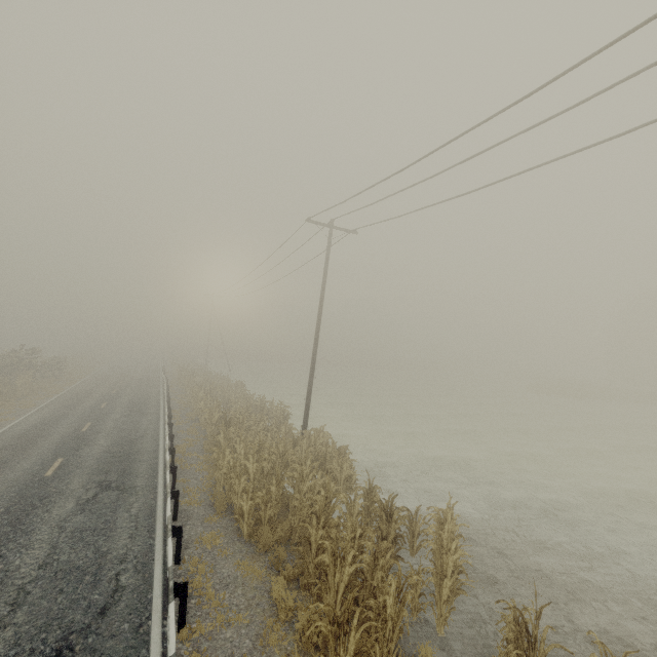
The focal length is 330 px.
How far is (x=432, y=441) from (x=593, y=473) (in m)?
8.42

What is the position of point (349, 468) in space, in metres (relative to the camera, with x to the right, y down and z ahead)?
(0.80, 5.35, 12.54)

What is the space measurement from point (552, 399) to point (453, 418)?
23.2 m

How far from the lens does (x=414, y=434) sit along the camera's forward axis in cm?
2331

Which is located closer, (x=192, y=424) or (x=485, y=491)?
(x=485, y=491)

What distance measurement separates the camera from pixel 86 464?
12.9 m

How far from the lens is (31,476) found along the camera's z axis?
11555 millimetres

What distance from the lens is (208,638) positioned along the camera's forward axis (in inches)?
241

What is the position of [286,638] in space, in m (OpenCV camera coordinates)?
(-0.79, 5.88, 6.25)

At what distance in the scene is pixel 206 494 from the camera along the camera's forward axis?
11656 millimetres

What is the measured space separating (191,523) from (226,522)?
1.01 meters

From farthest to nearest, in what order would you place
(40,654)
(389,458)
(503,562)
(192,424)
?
(192,424), (389,458), (503,562), (40,654)

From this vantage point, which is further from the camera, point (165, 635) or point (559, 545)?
point (559, 545)

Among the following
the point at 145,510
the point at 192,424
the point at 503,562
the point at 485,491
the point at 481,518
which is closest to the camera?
the point at 503,562

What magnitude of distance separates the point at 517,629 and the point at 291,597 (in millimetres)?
4027

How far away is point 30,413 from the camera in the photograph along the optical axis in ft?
66.3

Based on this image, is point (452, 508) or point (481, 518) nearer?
point (452, 508)

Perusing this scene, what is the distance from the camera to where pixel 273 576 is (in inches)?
287

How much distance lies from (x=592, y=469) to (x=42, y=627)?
23.5 m

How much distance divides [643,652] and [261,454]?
10856 mm
